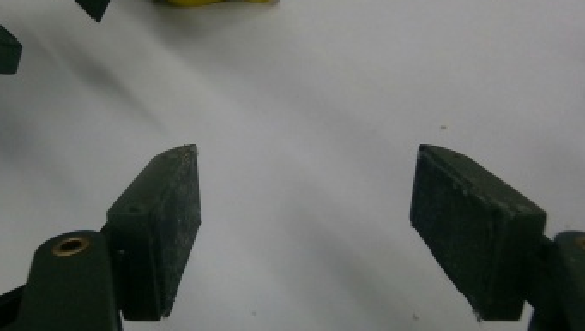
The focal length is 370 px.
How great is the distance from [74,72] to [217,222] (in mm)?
147

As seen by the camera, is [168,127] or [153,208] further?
[168,127]

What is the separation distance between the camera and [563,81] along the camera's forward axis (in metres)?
0.187

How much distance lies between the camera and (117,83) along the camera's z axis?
219mm

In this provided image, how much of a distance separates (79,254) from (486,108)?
18.4 cm

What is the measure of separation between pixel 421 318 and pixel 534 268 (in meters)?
0.076

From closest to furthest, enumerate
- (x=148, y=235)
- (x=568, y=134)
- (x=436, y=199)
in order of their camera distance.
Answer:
(x=148, y=235) → (x=436, y=199) → (x=568, y=134)

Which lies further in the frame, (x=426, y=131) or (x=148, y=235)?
(x=426, y=131)

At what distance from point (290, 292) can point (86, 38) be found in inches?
8.55

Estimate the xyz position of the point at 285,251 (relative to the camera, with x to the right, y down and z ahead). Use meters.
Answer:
(-0.003, 0.036, 0.157)

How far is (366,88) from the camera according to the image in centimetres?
19.7

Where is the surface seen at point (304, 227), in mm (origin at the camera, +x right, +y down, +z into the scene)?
(5, 26, 161)

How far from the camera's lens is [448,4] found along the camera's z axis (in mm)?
225

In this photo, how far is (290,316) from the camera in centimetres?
14.3

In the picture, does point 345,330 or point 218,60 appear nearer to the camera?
point 345,330

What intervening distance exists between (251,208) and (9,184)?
5.19 inches

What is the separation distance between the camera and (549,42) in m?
0.201

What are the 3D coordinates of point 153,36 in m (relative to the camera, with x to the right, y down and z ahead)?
(-0.091, -0.084, 0.237)

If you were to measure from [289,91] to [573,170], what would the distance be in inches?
5.28

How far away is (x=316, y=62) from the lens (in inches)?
8.28

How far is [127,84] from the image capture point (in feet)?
0.711

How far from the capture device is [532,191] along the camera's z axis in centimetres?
15.9

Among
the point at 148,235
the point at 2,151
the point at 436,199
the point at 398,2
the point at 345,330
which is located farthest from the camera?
the point at 398,2
